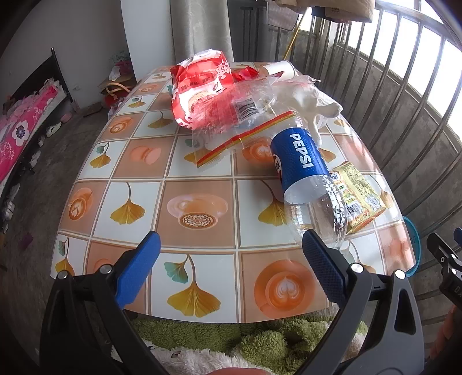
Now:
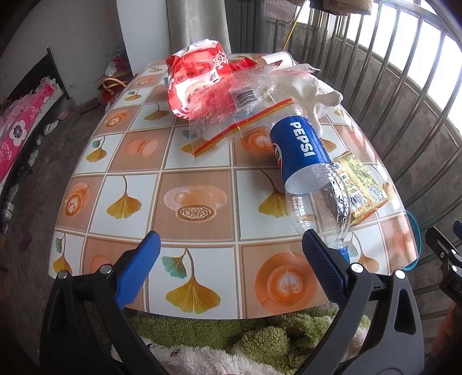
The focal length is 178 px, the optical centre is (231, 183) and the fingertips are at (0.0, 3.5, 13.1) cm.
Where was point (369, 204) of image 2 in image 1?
[366, 213]
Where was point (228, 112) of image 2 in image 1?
[230, 124]
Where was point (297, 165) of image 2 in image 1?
[296, 176]
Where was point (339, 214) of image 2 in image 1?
[335, 224]
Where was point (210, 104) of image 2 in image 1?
[213, 114]
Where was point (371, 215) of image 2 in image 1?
[368, 223]
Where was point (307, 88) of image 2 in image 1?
[308, 99]
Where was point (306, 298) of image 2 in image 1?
[303, 304]
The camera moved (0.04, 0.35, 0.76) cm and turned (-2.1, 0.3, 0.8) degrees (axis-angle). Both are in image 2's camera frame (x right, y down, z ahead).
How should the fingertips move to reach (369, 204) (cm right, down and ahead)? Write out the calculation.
Same point in image 1: (366, 213)
Lens distortion: too large to triangulate
Depth ~ 17.7 cm
Right of the camera ~ 17.7 cm
Down from the camera ~ 2.6 cm
Offset = (right, down, depth) - fingertips = (17.7, 2.6, 17.7) - (0.0, 3.5, 13.1) = (17.7, -0.9, 4.6) cm
Between the fingers? no
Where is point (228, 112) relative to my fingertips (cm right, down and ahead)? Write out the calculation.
Same point in image 1: (230, 124)
Lens distortion: small
Without the rotation = (230, 124) rotated by (2.1, -0.3, -0.8) degrees = (228, 117)
Disparity in y = 117 - 112 = 5 px, too small to triangulate
Depth ~ 18.9 cm
Right of the camera ~ -0.4 cm
Down from the camera ~ -8.0 cm
Offset = (right, down, depth) - fingertips = (-0.4, -8.0, 18.9) - (0.0, 3.5, 13.1) = (-0.4, -11.5, 5.8) cm
Between the fingers? no
